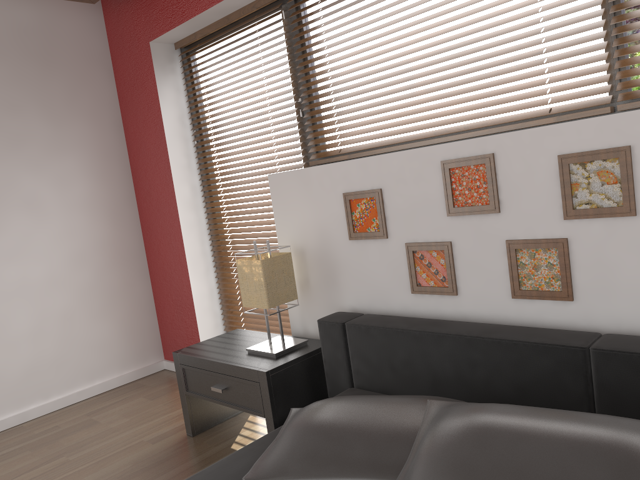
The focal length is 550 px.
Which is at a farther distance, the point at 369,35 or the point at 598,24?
the point at 369,35

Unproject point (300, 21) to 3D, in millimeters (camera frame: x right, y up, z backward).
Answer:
(-95, 1087, -2757)

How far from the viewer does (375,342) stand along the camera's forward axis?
210 cm

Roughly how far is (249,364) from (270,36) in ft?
5.64

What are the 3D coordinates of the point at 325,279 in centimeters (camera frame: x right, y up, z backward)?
(2, -18, -249)

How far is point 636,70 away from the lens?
69.5 inches

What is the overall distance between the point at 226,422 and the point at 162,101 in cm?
192

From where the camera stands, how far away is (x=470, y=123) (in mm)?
2196

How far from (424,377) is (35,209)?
255cm

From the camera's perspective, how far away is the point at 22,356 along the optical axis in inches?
127

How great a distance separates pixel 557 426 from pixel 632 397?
1.50ft

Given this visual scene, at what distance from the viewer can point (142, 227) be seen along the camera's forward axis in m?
3.78

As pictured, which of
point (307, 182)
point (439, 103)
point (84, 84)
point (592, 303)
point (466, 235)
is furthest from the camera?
point (84, 84)

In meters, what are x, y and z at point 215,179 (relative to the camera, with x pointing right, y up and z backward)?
(-0.66, 0.39, -3.50)

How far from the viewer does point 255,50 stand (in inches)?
120

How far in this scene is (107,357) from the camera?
3.59 meters

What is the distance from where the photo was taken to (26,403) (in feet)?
10.6

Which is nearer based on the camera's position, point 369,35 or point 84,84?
point 369,35

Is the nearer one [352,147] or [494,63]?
[494,63]

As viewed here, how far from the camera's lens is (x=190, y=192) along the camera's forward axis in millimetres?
3496

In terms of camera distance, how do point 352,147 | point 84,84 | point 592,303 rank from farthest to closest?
point 84,84
point 352,147
point 592,303

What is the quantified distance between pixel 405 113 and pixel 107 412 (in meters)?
2.35

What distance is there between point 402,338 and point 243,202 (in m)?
1.55
